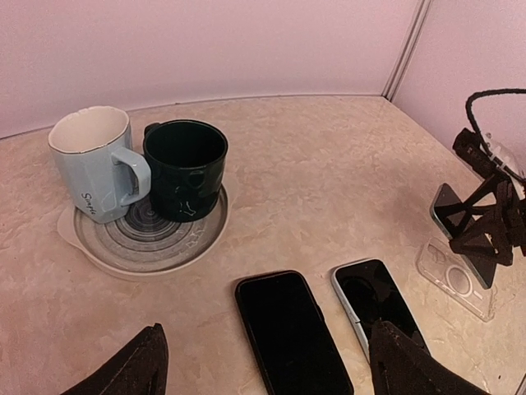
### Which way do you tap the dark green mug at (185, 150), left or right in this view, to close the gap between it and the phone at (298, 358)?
right

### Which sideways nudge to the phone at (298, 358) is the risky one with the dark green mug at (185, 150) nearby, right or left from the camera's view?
left

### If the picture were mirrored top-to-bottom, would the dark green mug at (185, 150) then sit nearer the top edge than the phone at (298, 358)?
no

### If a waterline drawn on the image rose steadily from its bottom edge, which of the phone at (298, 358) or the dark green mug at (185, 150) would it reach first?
the phone

